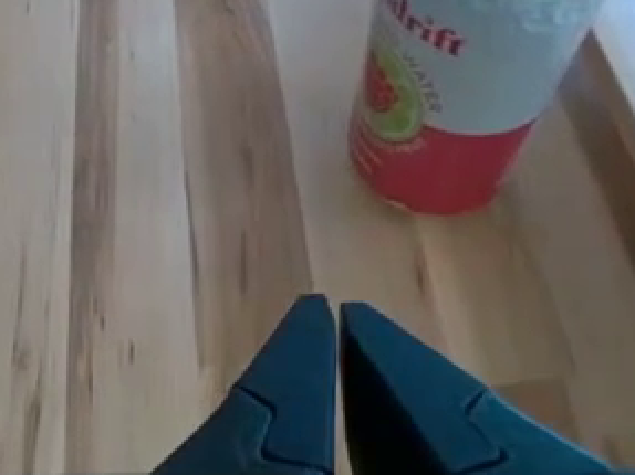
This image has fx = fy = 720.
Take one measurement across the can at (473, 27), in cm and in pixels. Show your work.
True size ≈ 6.0 cm
Opposite edges: (377, 3), (574, 52)
Size in pixels = sqrt((574 - 377)^2 + (52 - 3)^2) = 203 px
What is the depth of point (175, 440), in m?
0.23
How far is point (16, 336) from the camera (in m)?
0.25
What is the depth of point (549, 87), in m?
0.23
